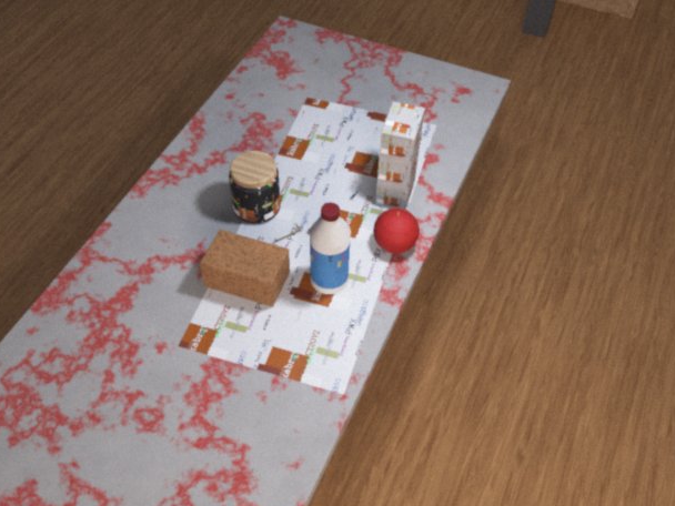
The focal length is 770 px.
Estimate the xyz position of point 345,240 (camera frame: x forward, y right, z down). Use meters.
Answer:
(1.230, 0.013, -0.021)

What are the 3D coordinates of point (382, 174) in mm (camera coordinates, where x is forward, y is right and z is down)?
(1382, 81, -141)

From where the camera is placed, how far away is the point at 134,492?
1101mm

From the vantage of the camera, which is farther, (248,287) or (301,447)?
(248,287)

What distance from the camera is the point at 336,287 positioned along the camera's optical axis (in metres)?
1.312

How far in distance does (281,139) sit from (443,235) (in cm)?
81.0

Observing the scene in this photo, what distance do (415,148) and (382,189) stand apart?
105 mm

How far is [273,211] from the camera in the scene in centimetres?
140.8

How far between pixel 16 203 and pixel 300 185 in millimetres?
1195

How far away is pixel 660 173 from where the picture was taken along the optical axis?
240.0 cm

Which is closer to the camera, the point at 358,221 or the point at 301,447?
the point at 301,447

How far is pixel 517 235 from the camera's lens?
2.234 m

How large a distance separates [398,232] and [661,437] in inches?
38.26

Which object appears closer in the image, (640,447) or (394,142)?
(394,142)

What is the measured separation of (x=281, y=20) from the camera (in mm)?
1815

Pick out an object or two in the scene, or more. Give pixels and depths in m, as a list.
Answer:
- bottle (330, 251): 1.230 m
- box (245, 267): 1.271 m
- jar (254, 186): 1.340 m

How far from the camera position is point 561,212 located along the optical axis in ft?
7.522

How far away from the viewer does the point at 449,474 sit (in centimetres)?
178.3
